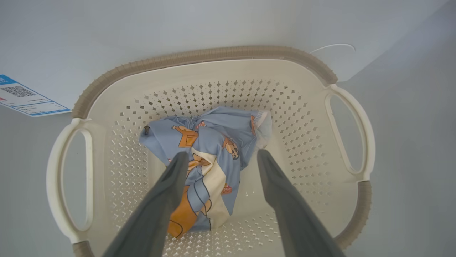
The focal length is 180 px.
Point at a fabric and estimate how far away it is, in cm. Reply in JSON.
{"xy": [221, 136], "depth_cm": 23.5}
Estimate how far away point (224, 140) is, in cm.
23.6
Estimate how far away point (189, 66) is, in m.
0.207
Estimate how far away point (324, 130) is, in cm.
21.6
